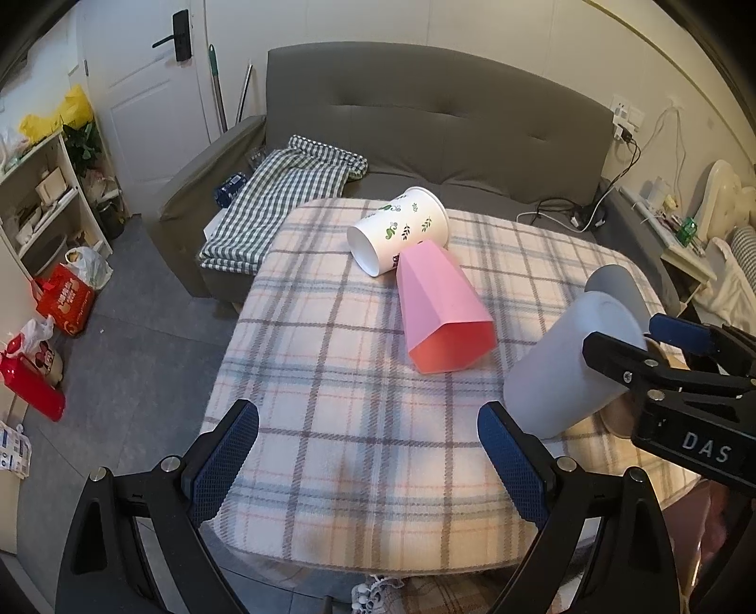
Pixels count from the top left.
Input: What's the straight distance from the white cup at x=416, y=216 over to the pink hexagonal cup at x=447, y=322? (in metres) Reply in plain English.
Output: Close to 0.12m.
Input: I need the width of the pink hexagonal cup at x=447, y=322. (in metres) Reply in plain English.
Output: About 0.06m.
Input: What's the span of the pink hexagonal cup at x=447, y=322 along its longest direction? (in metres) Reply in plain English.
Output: Looks like 0.10m.
